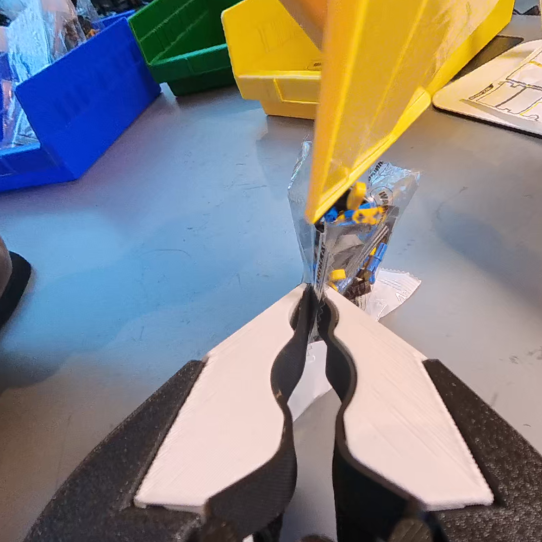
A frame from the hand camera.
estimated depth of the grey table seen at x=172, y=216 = 37.8 cm
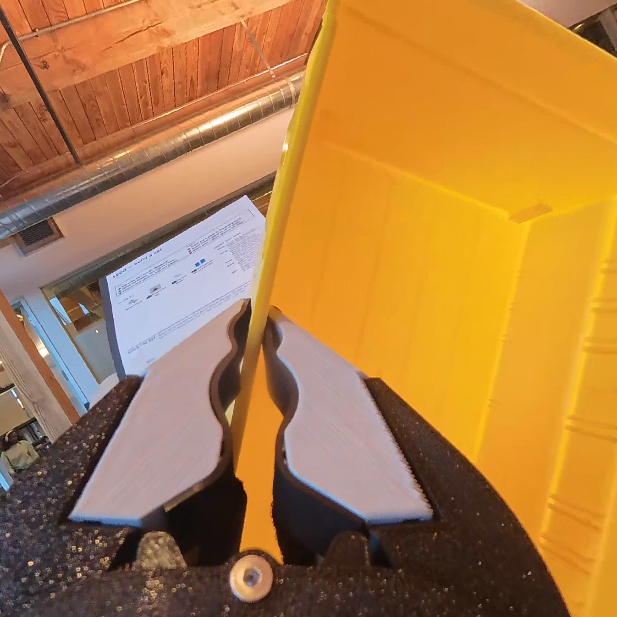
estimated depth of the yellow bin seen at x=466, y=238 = 26.0 cm
